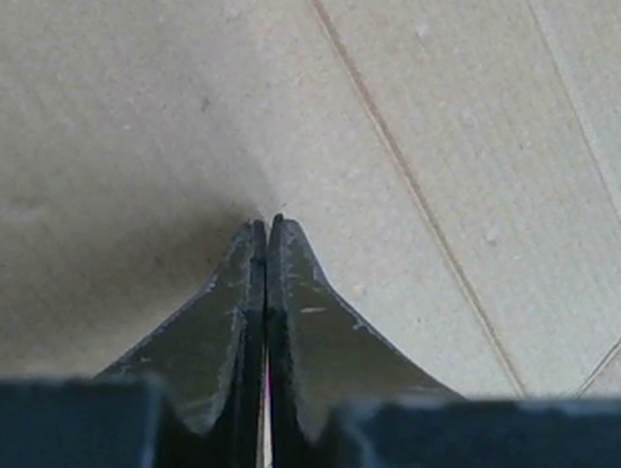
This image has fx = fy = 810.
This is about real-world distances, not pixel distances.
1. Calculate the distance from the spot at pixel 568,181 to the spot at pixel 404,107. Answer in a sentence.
The spot at pixel 404,107 lies at a distance from the spot at pixel 568,181 of about 5.5 cm.
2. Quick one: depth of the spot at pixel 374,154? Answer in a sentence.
The distance from the camera to the spot at pixel 374,154 is 16.5 cm.
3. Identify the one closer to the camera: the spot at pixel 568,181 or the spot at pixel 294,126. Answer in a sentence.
Looking at the spot at pixel 568,181 and the spot at pixel 294,126, the camera sits closer to the spot at pixel 294,126.
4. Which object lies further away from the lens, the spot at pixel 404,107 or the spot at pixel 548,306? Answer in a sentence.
In terms of distance to the camera, between the spot at pixel 404,107 and the spot at pixel 548,306 the larger belongs to the spot at pixel 548,306.
